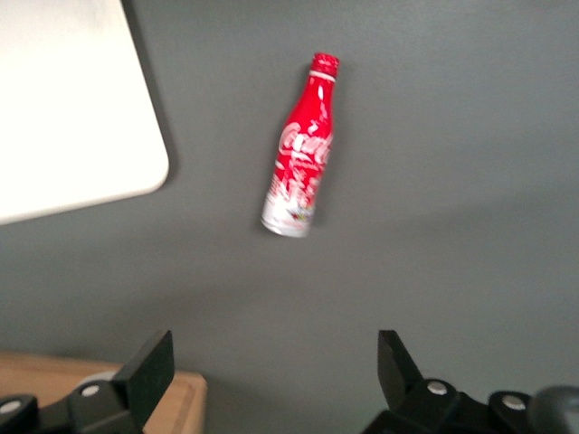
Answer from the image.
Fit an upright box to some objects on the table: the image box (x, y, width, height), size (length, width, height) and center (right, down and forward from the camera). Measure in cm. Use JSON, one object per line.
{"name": "red Coca-Cola bottle", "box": [261, 53, 78, 184], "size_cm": [18.3, 5.1, 5.0], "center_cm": [1.4, -7.4, 37.1]}

